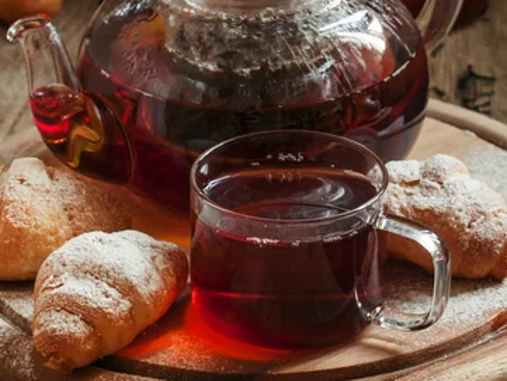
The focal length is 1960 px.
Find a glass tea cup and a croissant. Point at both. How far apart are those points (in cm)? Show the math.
Glass tea cup: pixel (298, 241), depth: about 69.3 cm
Croissant: pixel (103, 294), depth: about 70.6 cm
Difference in the image plane: about 7.3 cm
Depth difference = 70.6 - 69.3 = 1.3 cm
Distance = sqrt(difference in the image plane^2 + depth difference^2) = sqrt(7.3^2 + 1.3^2) = 7.4 cm
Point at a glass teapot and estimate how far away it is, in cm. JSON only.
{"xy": [243, 31], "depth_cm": 77.5}
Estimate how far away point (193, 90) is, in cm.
77.1
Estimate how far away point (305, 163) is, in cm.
74.3
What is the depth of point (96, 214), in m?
0.774
